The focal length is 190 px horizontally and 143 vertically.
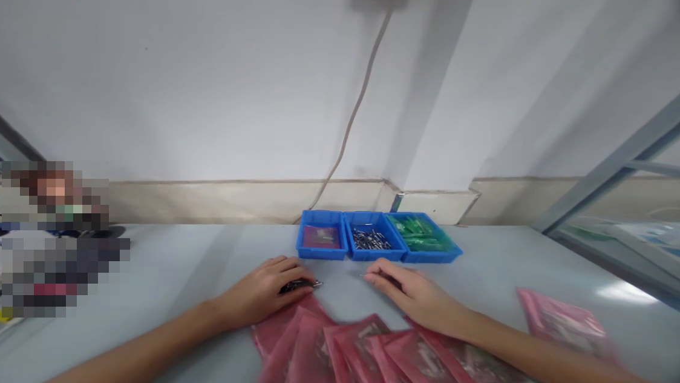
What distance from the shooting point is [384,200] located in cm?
56.8

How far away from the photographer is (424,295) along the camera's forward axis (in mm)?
274

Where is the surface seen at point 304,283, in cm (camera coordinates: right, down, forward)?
(-6.3, 21.0, 32.4)

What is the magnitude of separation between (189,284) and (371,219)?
418 mm

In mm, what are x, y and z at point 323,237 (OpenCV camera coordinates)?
(-40, 139, 429)

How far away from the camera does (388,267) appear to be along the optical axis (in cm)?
30.6

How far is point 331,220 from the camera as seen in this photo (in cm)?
48.2

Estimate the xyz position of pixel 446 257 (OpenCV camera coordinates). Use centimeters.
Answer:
(19.4, 16.3, 39.8)

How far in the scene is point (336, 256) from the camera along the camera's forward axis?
14.57 inches

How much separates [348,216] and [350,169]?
0.157m

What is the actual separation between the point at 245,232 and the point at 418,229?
39.6 cm

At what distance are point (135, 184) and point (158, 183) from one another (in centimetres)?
6.5

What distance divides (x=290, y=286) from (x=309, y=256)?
0.245 feet

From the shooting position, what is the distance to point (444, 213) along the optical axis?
52.1 cm

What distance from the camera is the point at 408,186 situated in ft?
1.520

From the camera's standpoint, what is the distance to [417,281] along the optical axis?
281 millimetres

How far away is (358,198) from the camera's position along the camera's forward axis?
54.6 cm

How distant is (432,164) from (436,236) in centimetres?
19.6
